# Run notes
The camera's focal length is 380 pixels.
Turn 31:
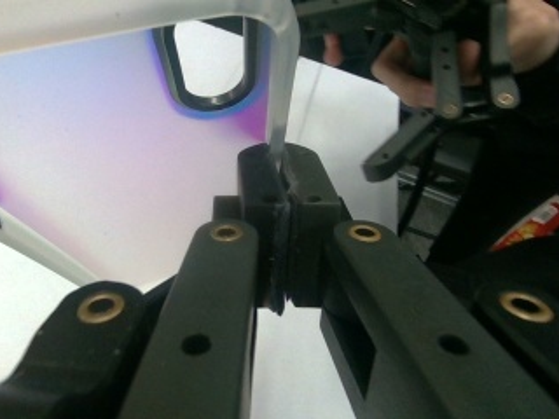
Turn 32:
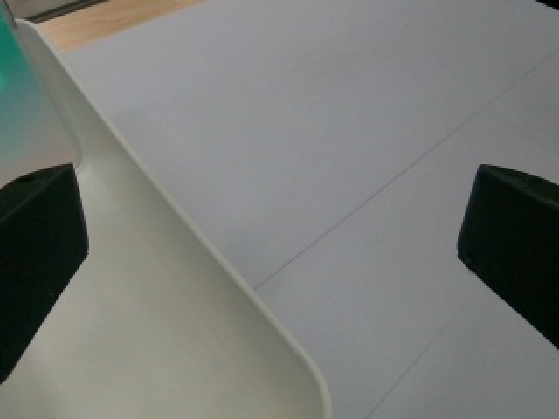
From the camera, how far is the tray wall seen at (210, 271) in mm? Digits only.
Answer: 160
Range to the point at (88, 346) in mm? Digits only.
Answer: 202
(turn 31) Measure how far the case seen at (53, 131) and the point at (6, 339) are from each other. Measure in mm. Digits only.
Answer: 163
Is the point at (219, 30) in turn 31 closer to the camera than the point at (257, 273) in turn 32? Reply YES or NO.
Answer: NO.
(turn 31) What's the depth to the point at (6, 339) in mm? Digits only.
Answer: 203
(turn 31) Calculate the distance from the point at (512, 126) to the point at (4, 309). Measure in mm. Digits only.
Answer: 401
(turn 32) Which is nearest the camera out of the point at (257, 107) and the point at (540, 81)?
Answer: point at (257, 107)
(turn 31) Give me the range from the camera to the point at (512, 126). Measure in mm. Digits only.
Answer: 334
